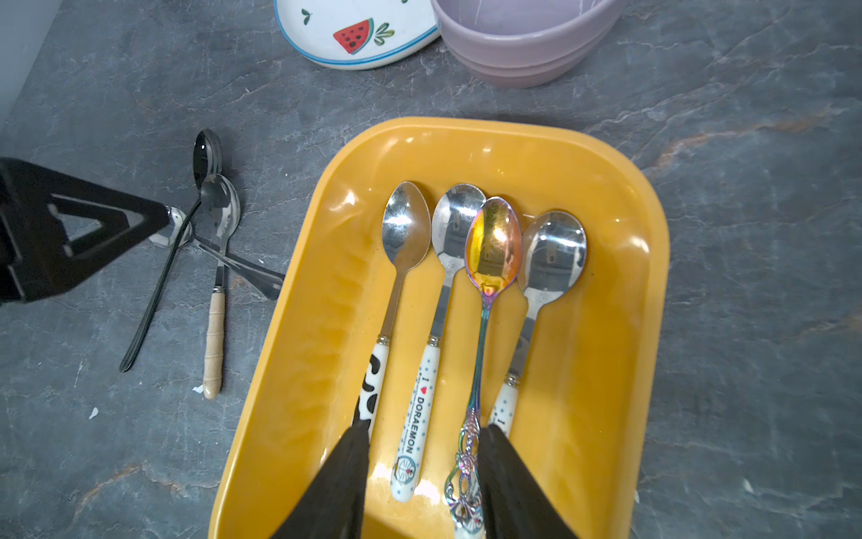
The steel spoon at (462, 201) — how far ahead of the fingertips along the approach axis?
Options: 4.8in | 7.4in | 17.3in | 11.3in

4.8in

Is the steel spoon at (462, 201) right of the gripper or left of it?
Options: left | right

right

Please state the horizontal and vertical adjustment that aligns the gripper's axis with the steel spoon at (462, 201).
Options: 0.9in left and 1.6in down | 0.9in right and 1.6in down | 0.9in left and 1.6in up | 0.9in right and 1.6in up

0.9in right and 1.6in up

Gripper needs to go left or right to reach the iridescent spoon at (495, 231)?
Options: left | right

right

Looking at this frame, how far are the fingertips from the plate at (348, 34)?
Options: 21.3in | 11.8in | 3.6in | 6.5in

11.8in

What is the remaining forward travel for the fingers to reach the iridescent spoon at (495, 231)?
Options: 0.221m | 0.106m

0.106m

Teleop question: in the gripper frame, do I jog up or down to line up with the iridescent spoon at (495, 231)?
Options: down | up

up

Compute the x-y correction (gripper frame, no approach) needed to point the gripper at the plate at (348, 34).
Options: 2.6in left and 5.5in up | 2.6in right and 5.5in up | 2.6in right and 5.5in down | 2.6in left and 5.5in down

2.6in left and 5.5in up

